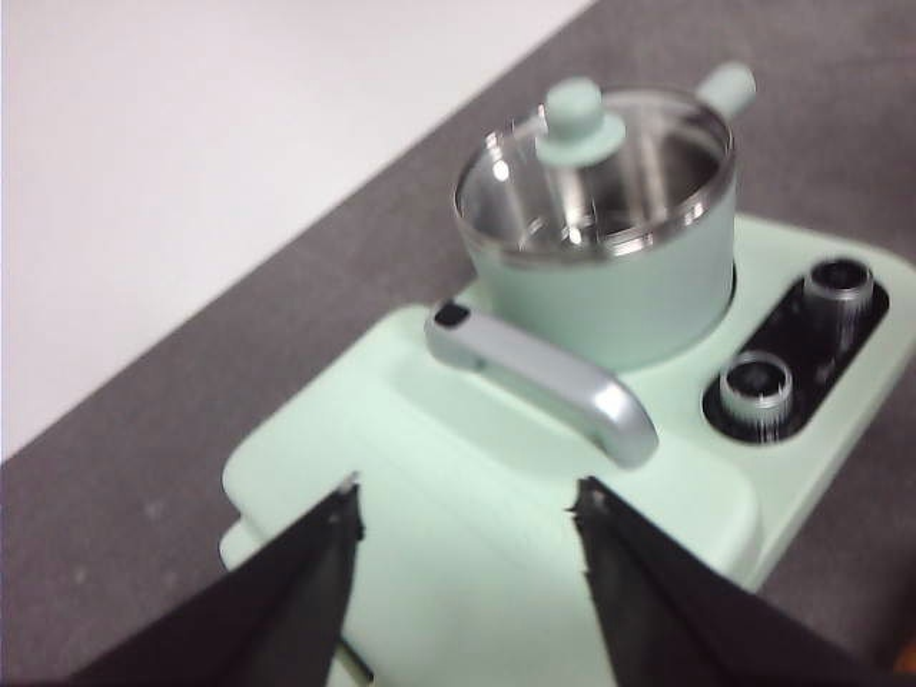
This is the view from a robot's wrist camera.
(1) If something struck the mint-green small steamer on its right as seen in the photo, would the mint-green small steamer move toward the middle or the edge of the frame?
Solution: the middle
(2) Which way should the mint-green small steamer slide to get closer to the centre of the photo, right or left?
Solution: left
